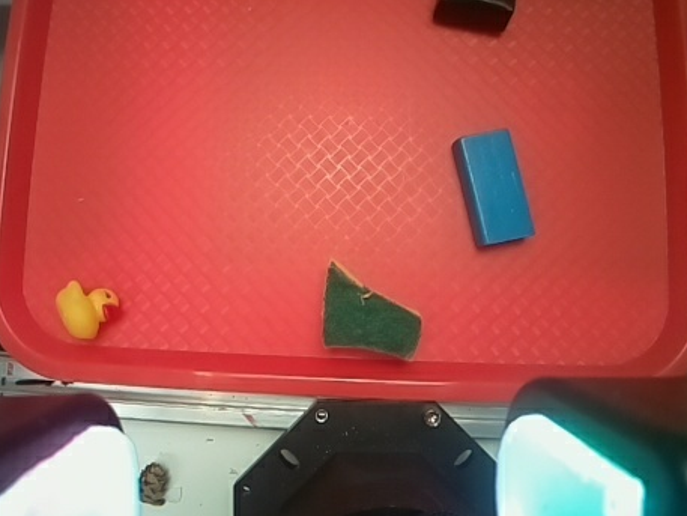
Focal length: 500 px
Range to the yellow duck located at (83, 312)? ~10.3 in
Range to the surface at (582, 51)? ~12.3 in
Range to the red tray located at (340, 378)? ~10.7 in
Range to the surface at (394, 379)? ~10.8 in
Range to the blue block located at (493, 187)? ~11.5 in
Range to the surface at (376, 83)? ~11.9 in
